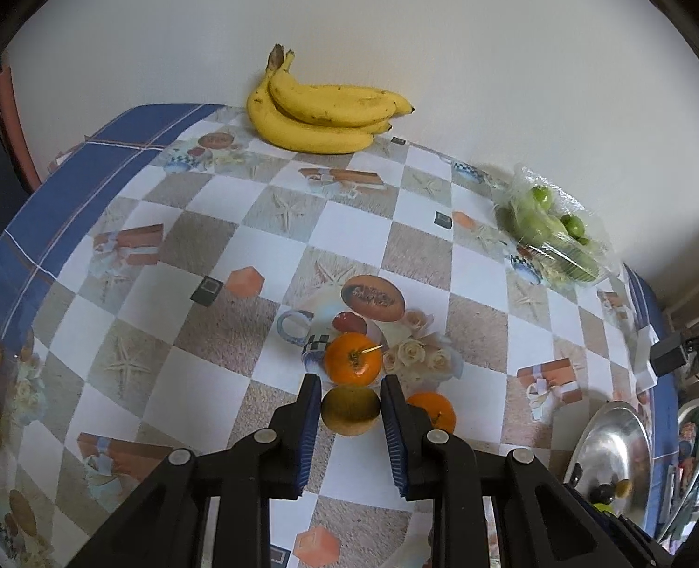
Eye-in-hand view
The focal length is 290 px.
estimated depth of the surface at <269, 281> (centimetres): 22.2
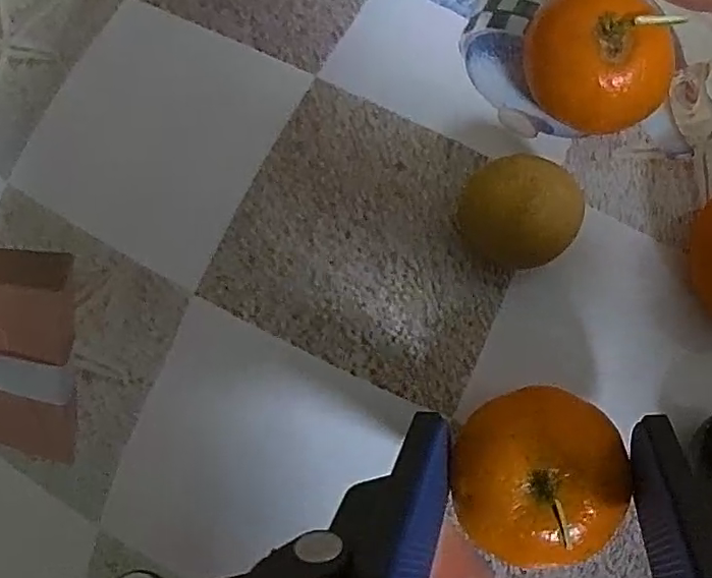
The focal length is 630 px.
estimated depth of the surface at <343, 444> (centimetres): 13.9
